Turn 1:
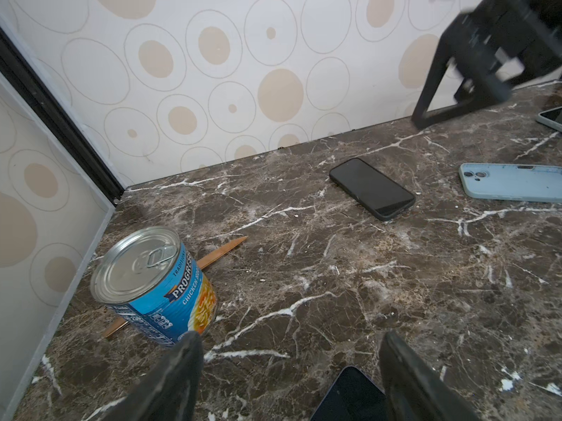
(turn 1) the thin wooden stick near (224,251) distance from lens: 373 mm.
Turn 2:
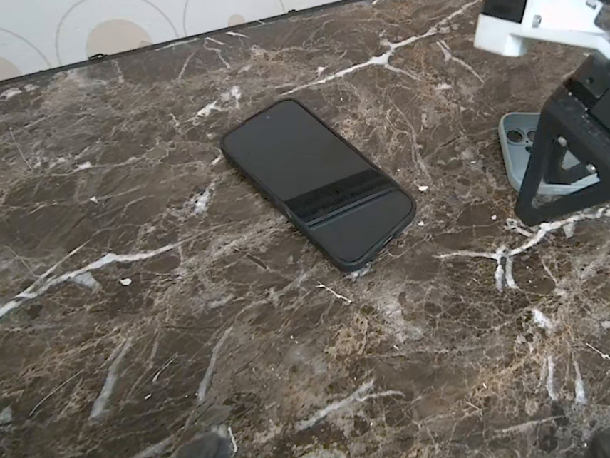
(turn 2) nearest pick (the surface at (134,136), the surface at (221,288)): The surface at (221,288).
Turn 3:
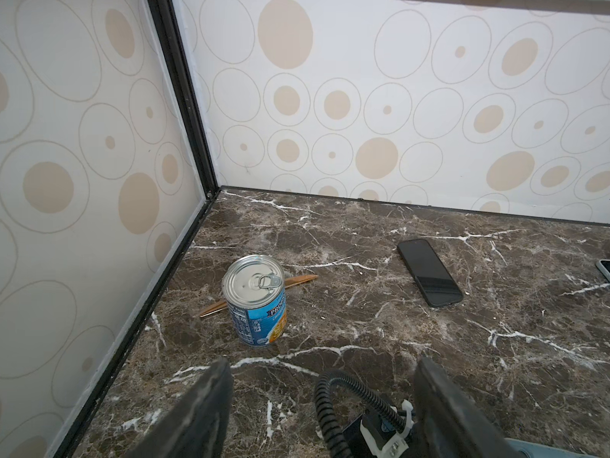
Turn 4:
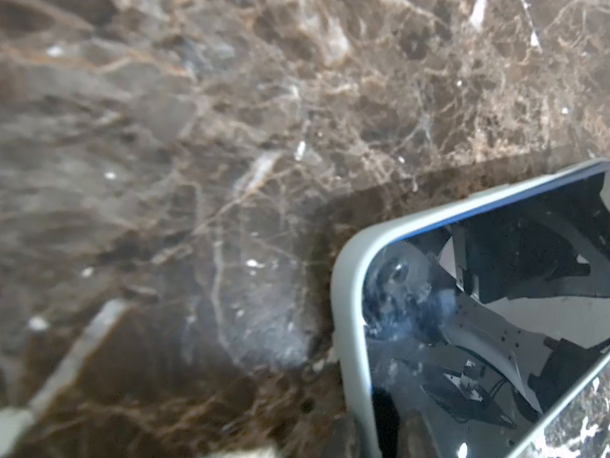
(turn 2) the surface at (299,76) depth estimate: 435 mm.
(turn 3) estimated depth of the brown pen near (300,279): 494 mm.
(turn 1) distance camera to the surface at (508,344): 225 mm.
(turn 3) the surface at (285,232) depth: 585 mm.
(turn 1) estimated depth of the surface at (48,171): 455 mm.
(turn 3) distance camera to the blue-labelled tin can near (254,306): 336 mm.
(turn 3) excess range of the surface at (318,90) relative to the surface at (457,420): 484 mm.
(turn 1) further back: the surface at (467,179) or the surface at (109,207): The surface at (109,207).
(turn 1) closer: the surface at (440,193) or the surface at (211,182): The surface at (440,193).
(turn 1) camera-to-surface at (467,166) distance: 399 mm.
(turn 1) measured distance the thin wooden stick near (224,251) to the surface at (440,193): 361 mm.
